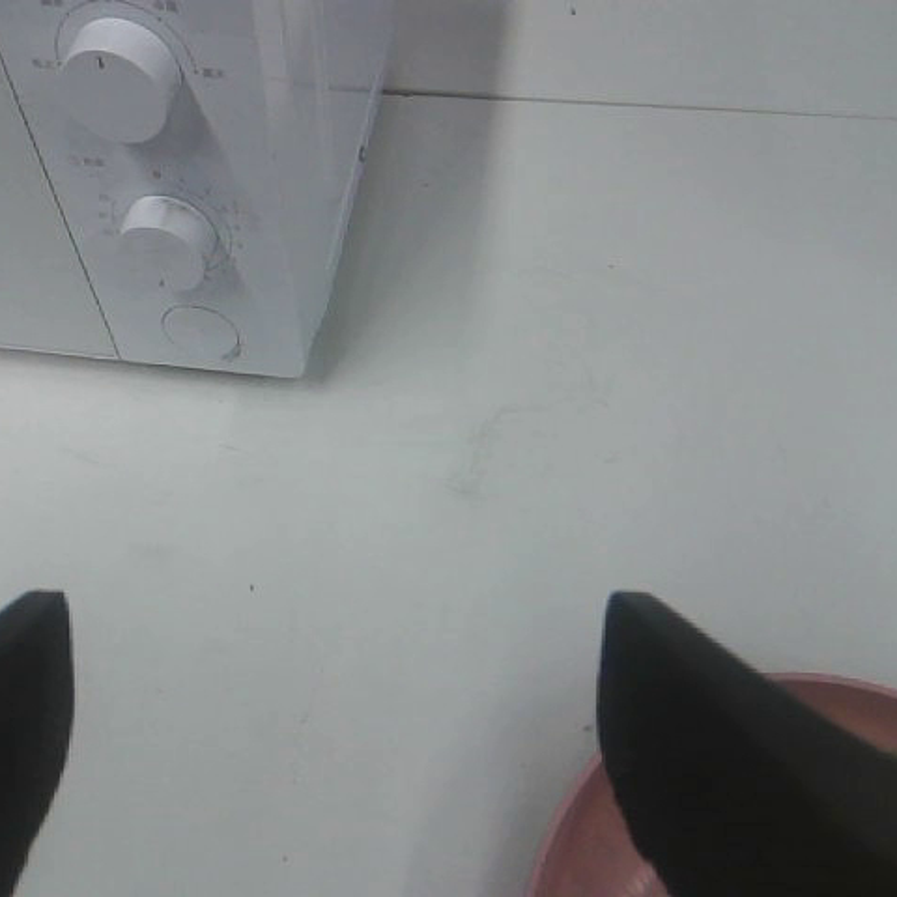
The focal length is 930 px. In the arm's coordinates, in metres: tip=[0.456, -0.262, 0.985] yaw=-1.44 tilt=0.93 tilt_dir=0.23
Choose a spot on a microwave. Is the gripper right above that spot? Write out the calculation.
Microwave: pixel (99, 178)
Where the gripper would land: (407, 873)
Error right in the picture ≈ -0.105 m
Error up in the picture ≈ 0.231 m
Picture right, in the arm's axes = (cos(yaw), sin(yaw)) = (cos(-1.44), sin(-1.44)) = (0.130, -0.991)
Picture up, in the arm's axes = (-sin(yaw), cos(yaw)) = (0.991, 0.130)
Move = error right · picture right + error up · picture up = -0.105 · (0.130, -0.991) + 0.231 · (0.991, 0.130) = (0.215, 0.134) m
Target = tip + move = (0.456, -0.262) + (0.215, 0.134) = (0.671, -0.128) m
Length of the move = √(0.215² + 0.134²) = 0.253 m
Lined up (within 0.02 m)? 0.253 ≥ 0.02, so no
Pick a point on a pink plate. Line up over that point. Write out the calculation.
Pink plate: pixel (589, 858)
Where the gripper would land: (407, 873)
Error right in the picture ≈ 0.062 m
Error up in the picture ≈ 0.003 m
Picture right, in the arm's axes = (cos(yaw), sin(yaw)) = (cos(-1.44), sin(-1.44)) = (0.130, -0.991)
Picture up, in the arm's axes = (-sin(yaw), cos(yaw)) = (0.991, 0.130)
Move = error right · picture right + error up · picture up = 0.062 · (0.130, -0.991) + 0.003 · (0.991, 0.130) = (0.011, -0.061) m
Target = tip + move = (0.456, -0.262) + (0.011, -0.061) = (0.467, -0.323) m
Length of the move = √(0.011² + (-0.061)²) = 0.062 m
Already lined up (within 0.02 m)? 0.062 ≥ 0.02, so no
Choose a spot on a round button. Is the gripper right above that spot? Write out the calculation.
Round button: pixel (120, 73)
Where the gripper would land: (407, 873)
Error right in the picture ≈ -0.077 m
Error up in the picture ≈ 0.214 m
Picture right, in the arm's axes = (cos(yaw), sin(yaw)) = (cos(-1.44), sin(-1.44)) = (0.130, -0.991)
Picture up, in the arm's axes = (-sin(yaw), cos(yaw)) = (0.991, 0.130)
Move = error right · picture right + error up · picture up = -0.077 · (0.130, -0.991) + 0.214 · (0.991, 0.130) = (0.202, 0.104) m
Target = tip + move = (0.456, -0.262) + (0.202, 0.104) = (0.658, -0.158) m
Length of the move = √(0.202² + 0.104²) = 0.227 m
Lined up (within 0.02 m)? 0.227 ≥ 0.02, so no
